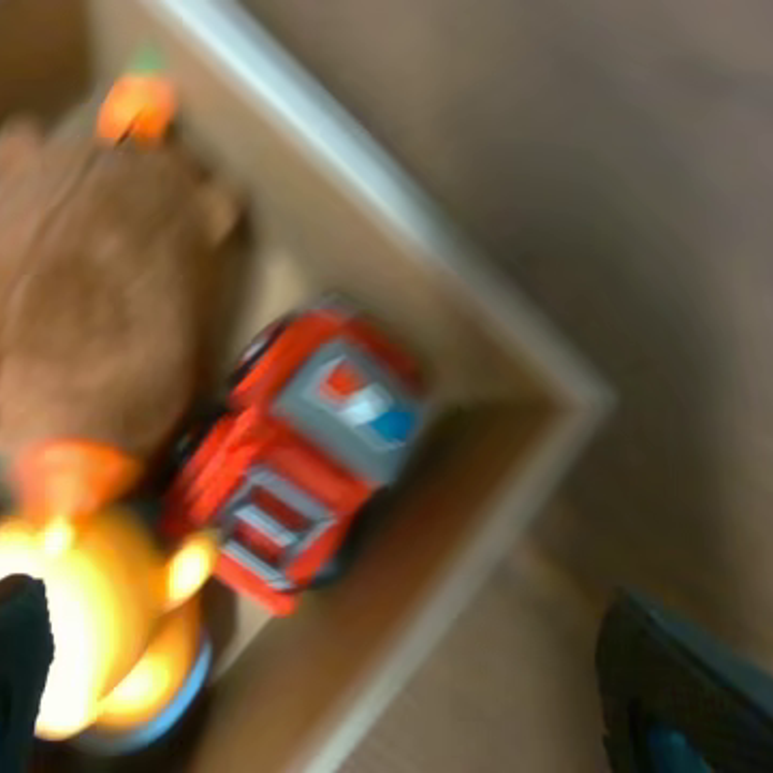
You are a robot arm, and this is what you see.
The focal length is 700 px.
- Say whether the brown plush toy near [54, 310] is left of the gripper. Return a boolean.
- True
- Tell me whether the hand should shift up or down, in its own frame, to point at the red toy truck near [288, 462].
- Down.
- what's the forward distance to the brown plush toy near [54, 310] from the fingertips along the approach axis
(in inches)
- 3.6 inches.
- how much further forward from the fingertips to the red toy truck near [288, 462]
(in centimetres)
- 11.2 centimetres.
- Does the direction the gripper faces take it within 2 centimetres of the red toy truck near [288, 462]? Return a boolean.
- False
